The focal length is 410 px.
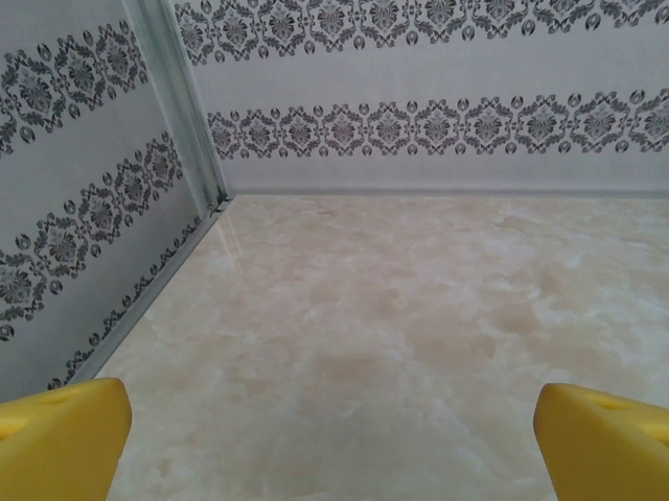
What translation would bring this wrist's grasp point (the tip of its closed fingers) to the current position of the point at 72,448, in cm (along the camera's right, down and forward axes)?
(-4.8, 0.2, -1.8)

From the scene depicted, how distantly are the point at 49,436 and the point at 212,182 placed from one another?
0.58 metres

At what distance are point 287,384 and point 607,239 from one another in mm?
346

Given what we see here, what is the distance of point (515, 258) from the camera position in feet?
1.34

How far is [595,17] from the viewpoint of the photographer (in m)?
0.41

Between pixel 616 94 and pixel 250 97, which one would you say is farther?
pixel 250 97

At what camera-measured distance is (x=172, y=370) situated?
35.4 cm

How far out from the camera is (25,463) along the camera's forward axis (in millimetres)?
64

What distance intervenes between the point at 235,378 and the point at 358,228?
0.746 ft

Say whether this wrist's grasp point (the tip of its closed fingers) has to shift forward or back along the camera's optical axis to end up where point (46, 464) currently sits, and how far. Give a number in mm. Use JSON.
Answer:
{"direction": "back", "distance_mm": 25}

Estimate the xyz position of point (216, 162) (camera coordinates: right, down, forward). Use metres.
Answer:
(-0.165, -0.137, 0.613)

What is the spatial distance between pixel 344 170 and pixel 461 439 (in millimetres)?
392

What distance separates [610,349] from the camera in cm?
31.1

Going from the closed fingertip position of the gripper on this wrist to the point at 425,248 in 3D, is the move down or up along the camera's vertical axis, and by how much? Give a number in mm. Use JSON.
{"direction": "up", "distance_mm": 40}

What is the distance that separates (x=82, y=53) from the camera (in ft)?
1.37

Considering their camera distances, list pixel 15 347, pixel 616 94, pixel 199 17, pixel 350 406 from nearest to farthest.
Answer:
pixel 350 406 → pixel 15 347 → pixel 616 94 → pixel 199 17

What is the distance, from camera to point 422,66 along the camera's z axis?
1.551ft

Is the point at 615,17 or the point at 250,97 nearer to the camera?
the point at 615,17

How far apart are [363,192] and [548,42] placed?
26.9cm

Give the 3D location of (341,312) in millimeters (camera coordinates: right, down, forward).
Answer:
(13, 54, 381)

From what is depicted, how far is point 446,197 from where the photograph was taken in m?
0.51

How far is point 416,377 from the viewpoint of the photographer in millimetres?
316

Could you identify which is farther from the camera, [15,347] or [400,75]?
[400,75]

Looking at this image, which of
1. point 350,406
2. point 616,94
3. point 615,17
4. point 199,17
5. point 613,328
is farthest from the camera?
point 199,17

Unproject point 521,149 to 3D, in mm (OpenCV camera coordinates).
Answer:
(237, -128, 500)

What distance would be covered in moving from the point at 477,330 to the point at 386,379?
9.0 cm

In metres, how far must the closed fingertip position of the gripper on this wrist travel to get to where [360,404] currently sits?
0.23
